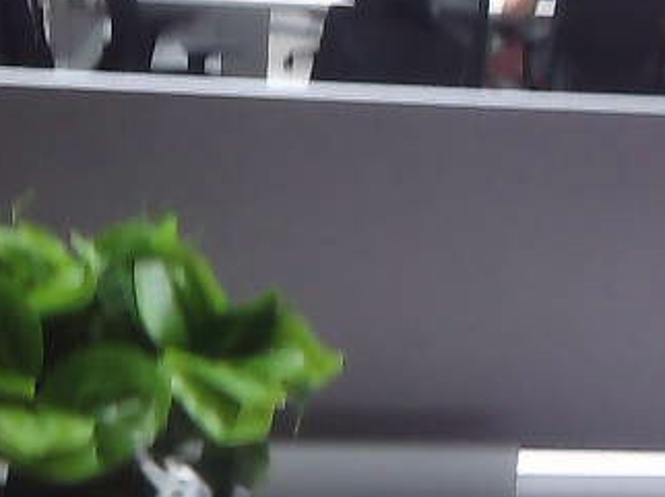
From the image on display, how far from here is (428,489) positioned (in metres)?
0.79

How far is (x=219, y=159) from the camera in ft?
2.28

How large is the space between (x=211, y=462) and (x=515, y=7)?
344.3cm

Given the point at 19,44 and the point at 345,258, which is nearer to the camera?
the point at 345,258

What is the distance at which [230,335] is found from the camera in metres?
0.44

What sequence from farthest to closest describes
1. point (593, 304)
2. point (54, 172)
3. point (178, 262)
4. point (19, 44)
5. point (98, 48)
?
point (98, 48) > point (19, 44) > point (593, 304) > point (54, 172) > point (178, 262)

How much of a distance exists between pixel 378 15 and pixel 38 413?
1.61 metres

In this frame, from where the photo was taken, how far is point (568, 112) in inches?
27.78

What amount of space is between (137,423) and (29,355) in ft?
0.17

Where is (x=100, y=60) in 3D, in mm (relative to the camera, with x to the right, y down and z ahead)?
(-878, -708, 3466)

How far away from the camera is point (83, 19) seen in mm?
3626

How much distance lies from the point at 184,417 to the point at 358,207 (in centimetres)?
35.2

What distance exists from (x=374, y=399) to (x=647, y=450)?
0.24m

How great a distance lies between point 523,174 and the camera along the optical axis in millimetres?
723

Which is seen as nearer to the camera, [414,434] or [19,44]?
[414,434]

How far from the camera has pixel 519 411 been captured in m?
0.81

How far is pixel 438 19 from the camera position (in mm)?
1757

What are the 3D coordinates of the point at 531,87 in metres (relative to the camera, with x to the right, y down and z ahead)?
(0.792, -0.640, 3.702)

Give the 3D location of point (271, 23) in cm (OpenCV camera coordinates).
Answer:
(-21.9, -80.9, 330.3)

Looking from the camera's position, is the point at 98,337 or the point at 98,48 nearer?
the point at 98,337

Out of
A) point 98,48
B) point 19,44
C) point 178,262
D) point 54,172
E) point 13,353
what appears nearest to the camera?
point 13,353

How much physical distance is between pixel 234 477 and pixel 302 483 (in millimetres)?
378

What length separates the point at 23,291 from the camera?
405mm
